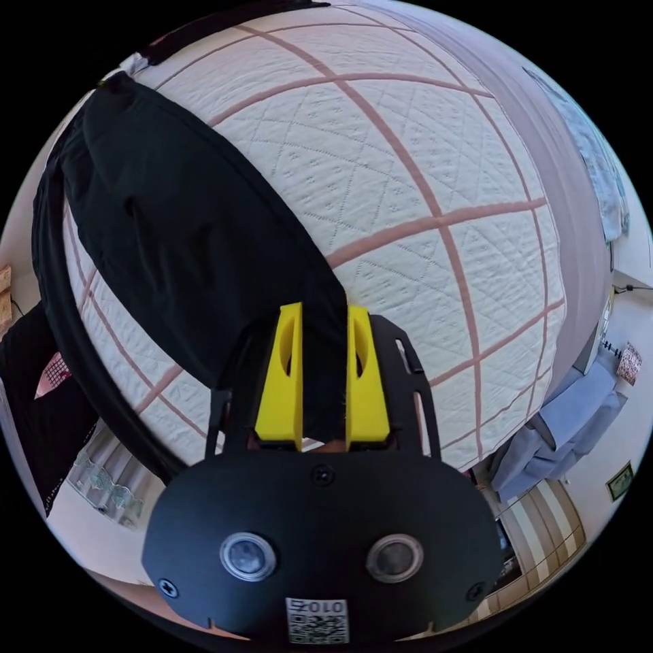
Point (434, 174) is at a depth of 4.6 in.
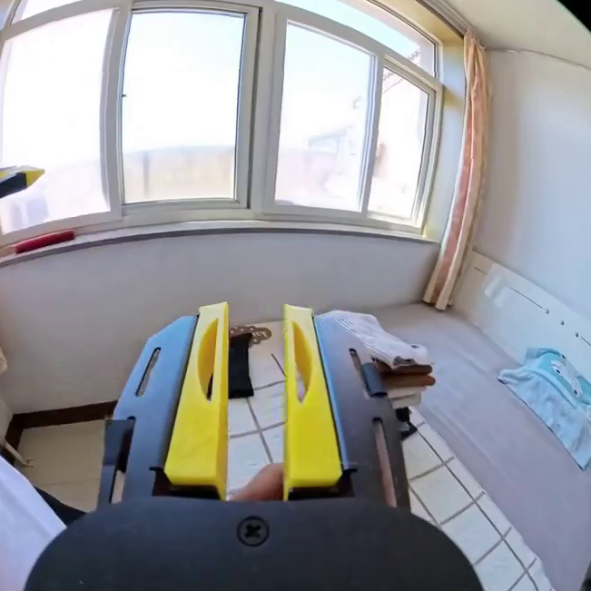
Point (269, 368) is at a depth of 44.3 in.
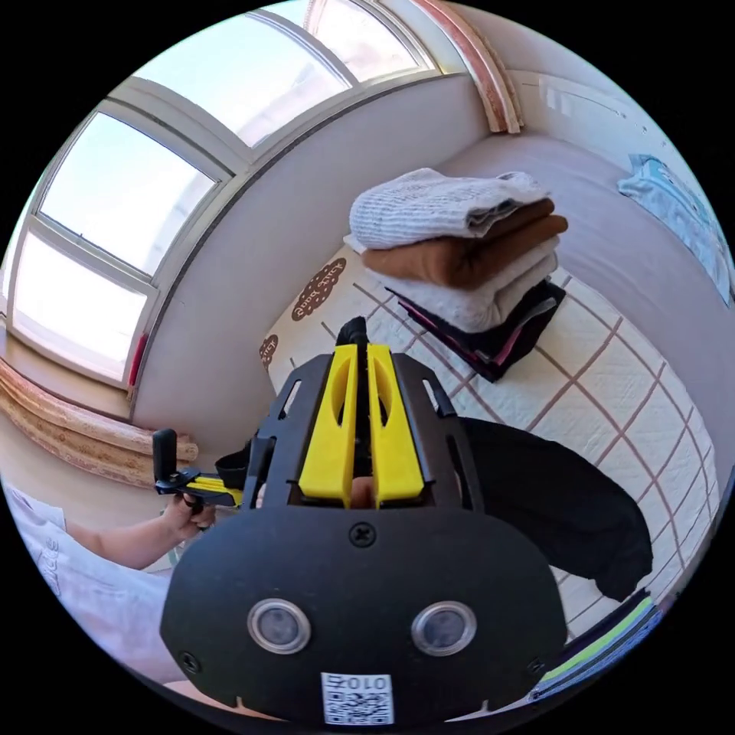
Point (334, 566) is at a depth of 1.5 in.
